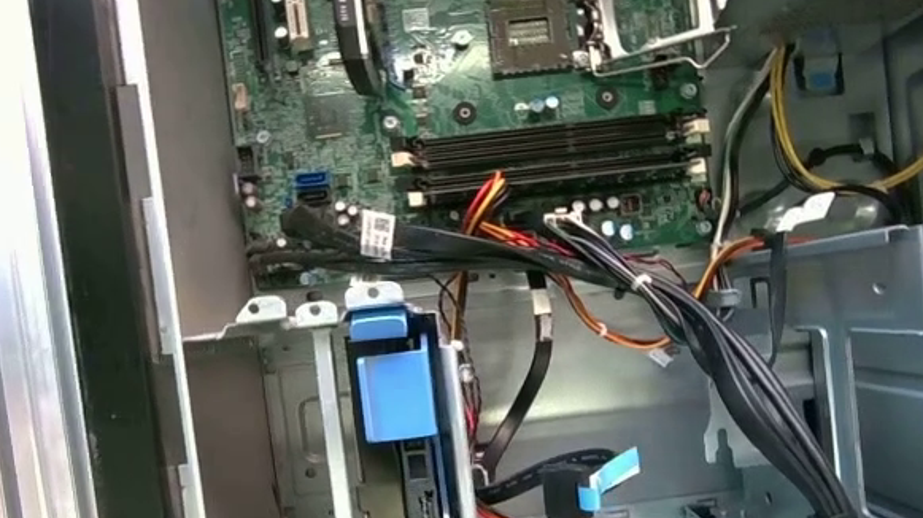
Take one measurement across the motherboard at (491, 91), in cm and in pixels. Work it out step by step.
Real size ≈ 24.3 cm
Opposite edges: (231, 118), (696, 70)
Size in the image = √((696 - 231)² + (118 - 70)²) = 467 px
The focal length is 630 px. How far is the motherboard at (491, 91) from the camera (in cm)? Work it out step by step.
Depth = focal length · real size / size in the image = 630 · 24.3 / 467 = 32.8 cm
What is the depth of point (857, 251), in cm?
22.2
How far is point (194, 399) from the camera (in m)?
0.244
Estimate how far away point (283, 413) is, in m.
0.343
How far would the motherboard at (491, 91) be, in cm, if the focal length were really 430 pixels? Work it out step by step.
Depth = focal length · real size / size in the image = 430 · 24.3 / 467 = 22.4 cm
